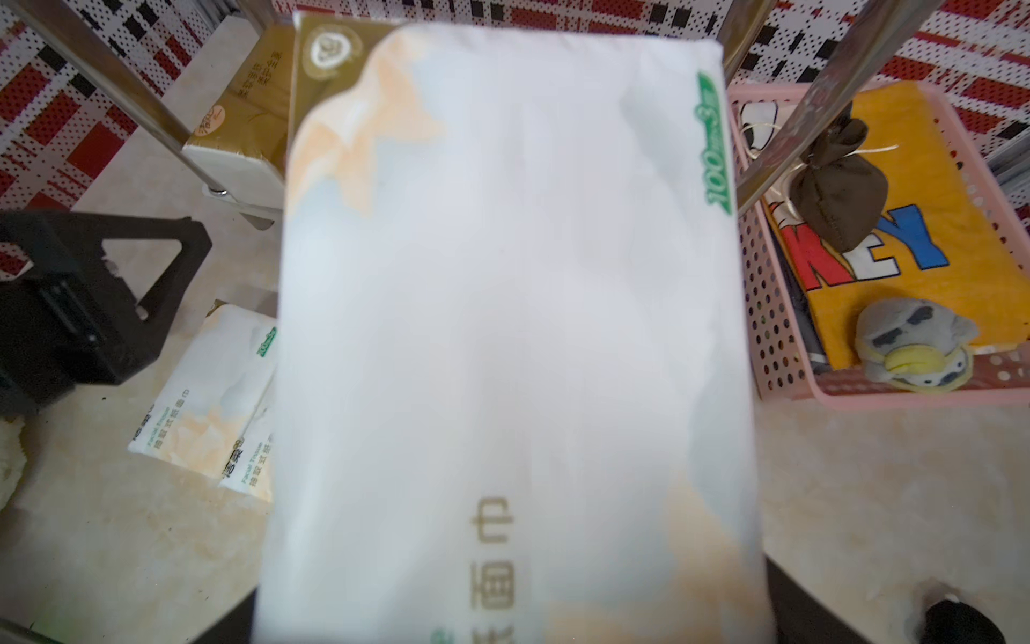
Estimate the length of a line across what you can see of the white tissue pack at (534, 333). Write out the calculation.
Actual size ≈ 7.7 cm
Edges: (283, 333), (744, 333)
Size in pixels = 744 - 283 = 461 px
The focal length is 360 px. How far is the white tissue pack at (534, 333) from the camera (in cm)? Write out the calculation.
Depth = focal length * actual size / size in pixels = 360 * 7.7 / 461 = 6.0 cm
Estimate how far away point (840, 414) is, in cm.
37.1
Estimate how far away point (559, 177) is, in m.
0.065
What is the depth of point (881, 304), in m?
0.307
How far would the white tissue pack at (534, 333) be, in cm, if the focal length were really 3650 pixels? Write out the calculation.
Depth = focal length * actual size / size in pixels = 3650 * 7.7 / 461 = 61.0 cm
